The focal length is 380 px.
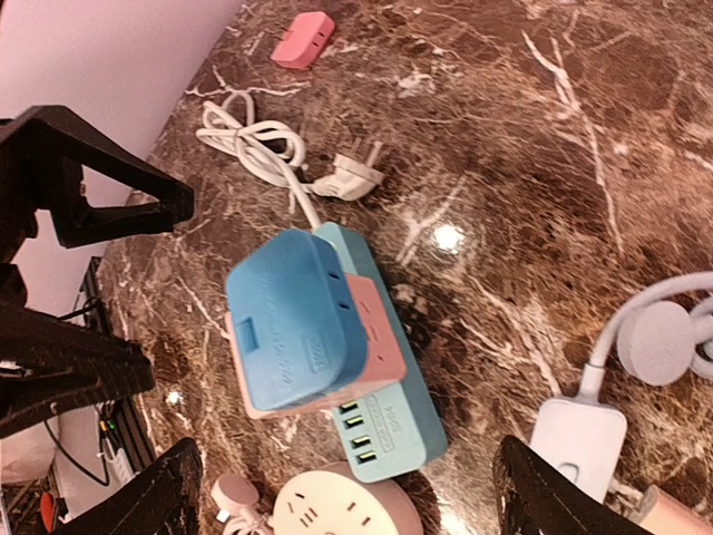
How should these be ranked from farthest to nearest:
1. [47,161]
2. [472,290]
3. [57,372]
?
[472,290] → [47,161] → [57,372]

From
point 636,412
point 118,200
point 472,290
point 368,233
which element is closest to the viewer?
point 636,412

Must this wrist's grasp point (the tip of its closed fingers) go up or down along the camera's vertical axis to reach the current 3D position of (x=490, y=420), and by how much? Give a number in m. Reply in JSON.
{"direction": "down", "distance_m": 0.032}

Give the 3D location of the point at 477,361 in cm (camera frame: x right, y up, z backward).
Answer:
(7.4, -5.2, -20.1)

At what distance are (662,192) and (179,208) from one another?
240 millimetres

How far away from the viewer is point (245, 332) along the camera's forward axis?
0.154 m

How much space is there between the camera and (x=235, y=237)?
0.348 m

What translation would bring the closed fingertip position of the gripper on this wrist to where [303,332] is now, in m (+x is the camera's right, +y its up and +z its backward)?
(-0.016, 0.029, -0.041)

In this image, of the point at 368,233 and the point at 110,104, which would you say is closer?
the point at 368,233

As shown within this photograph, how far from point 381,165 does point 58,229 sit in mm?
209

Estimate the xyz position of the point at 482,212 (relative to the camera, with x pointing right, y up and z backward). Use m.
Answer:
(0.082, 0.033, -0.217)

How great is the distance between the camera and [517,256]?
200mm

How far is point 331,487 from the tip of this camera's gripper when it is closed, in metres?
0.136

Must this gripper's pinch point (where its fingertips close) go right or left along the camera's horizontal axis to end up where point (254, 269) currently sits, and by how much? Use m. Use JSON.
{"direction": "left", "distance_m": 0.039}

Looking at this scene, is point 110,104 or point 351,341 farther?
point 110,104

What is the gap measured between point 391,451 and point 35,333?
0.175m

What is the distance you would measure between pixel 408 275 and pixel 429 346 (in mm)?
46

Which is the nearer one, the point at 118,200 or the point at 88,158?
the point at 88,158

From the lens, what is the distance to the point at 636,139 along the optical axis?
0.166 meters

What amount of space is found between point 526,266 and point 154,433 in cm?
41.7

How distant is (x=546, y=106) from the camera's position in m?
0.202

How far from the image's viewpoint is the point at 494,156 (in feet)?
0.716

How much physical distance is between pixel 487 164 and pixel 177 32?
21.11 inches

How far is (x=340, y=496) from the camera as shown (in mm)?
199

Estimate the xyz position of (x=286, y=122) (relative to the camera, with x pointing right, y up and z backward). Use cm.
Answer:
(-5.6, 13.8, -34.0)

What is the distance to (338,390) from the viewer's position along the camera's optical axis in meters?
0.135

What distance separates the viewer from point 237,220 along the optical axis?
35.0 cm
